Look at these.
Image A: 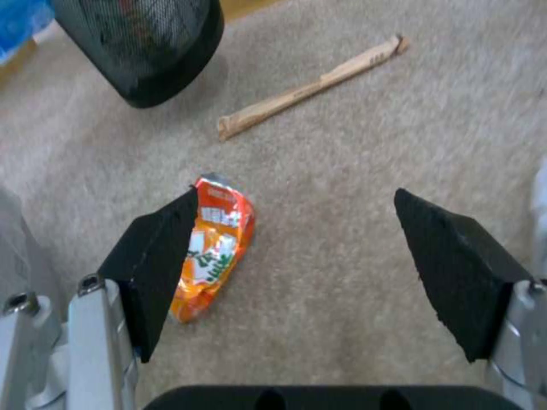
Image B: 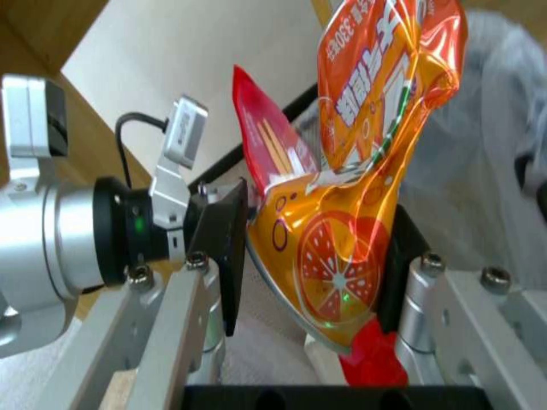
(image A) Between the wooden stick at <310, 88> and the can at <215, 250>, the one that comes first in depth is the can.
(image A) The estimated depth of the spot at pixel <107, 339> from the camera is seven centimetres.
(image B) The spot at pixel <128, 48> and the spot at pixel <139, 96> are thirteen centimetres apart.
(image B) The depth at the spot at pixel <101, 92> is one hundred five centimetres.
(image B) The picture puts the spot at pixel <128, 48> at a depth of ninety-six centimetres.
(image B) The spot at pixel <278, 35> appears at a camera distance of ninety-two centimetres.
